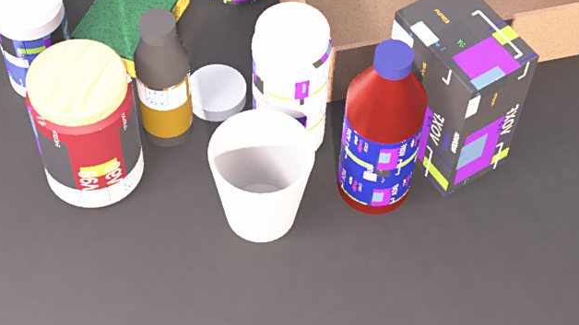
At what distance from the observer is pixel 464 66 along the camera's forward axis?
2.882 feet

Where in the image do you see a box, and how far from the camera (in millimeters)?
[465, 82], 870 millimeters

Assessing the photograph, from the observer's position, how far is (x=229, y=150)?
93.9 centimetres

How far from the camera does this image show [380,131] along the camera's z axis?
2.877 feet

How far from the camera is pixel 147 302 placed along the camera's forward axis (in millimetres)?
929

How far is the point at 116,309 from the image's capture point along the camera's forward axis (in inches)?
36.38

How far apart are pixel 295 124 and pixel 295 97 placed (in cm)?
2.4

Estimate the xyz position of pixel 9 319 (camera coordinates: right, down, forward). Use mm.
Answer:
(-230, 130, 916)

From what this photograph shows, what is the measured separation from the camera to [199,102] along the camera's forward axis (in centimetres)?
102.5

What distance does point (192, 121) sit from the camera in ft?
3.331

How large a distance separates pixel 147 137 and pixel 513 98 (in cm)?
33.1

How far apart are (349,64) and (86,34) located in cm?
25.2

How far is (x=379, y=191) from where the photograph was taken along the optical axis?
3.114 feet

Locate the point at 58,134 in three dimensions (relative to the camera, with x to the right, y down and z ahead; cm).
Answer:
(-18.4, -2.2, 88.2)

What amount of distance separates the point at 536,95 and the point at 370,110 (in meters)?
0.256
